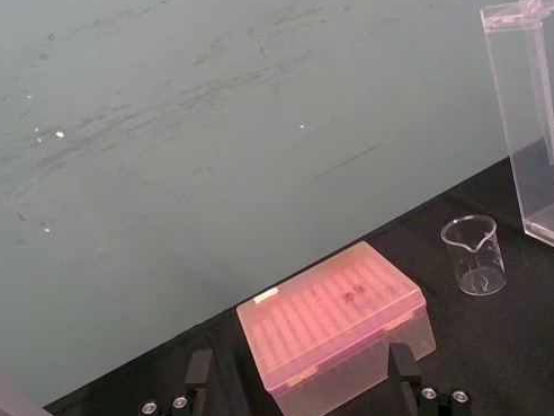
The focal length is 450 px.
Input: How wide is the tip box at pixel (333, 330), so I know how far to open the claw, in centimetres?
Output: around 11.9 centimetres
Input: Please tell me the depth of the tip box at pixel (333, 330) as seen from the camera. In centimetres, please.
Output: around 29.6 centimetres
